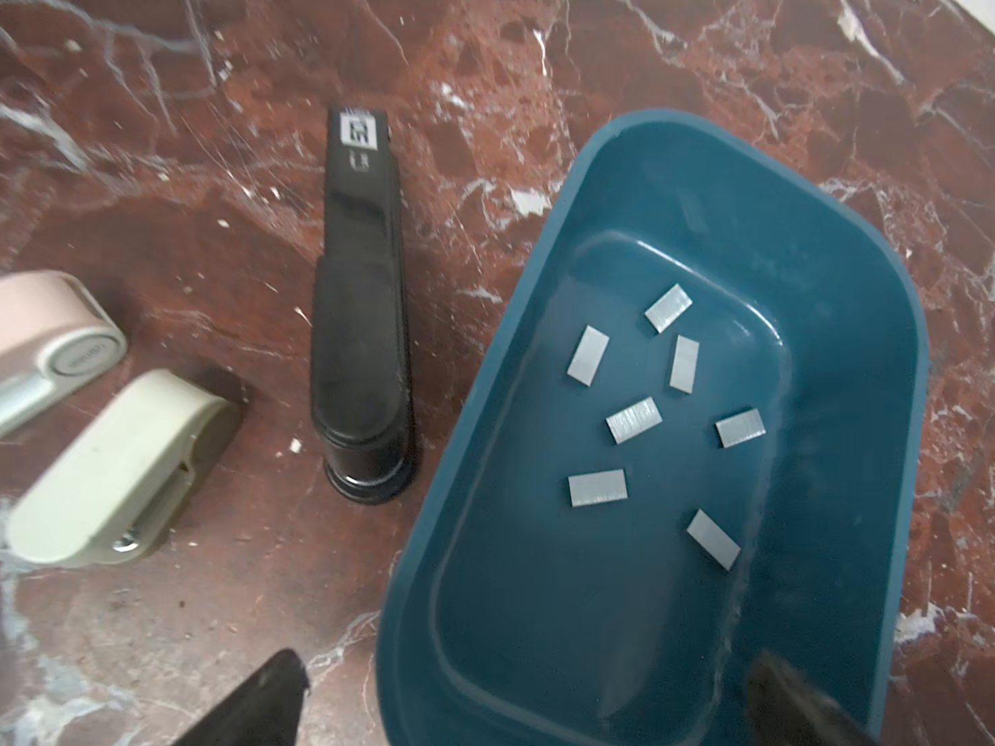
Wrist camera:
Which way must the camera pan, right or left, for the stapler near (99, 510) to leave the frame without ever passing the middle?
right
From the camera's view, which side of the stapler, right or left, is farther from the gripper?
left
